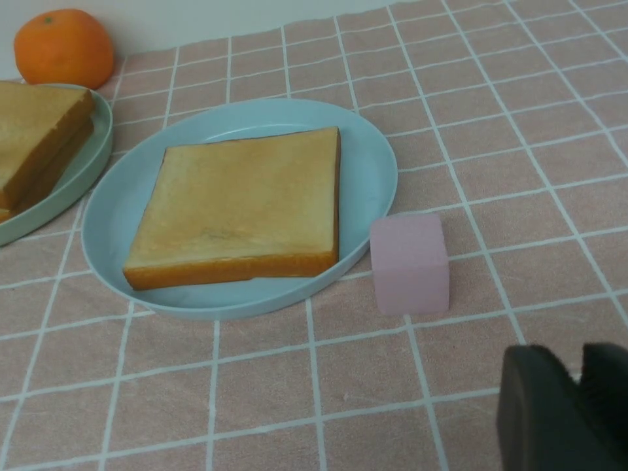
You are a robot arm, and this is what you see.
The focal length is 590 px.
hey which is further back, the spot at <627, 429> or the spot at <265, 110>
The spot at <265, 110>.

Which is the far one, the spot at <155, 83> or the spot at <588, 290>?
The spot at <155, 83>.

Note to self: check how much farther the spot at <354, 94> is from the camera than the spot at <1, 432>.
6.5 inches.

I want to know how far the spot at <82, 381> is from the camera.
11.6 inches.

The spot at <588, 290> and the spot at <82, 381>: distance?
9.8 inches.

Distance of the spot at <354, 94> relative to the spot at <155, 83>?
7.1 inches.

Could you work out the distance between the spot at <627, 429> and the spot at <265, 110>?
14.4 inches.

